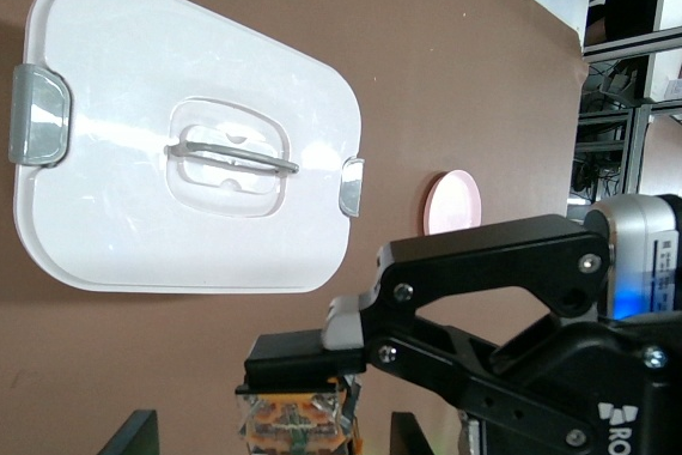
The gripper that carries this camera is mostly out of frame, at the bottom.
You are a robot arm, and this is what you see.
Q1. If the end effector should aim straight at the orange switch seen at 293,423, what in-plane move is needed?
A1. Shift it 0.8cm right and 1.8cm up.

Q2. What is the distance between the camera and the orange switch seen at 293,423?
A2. Close to 13.8cm.

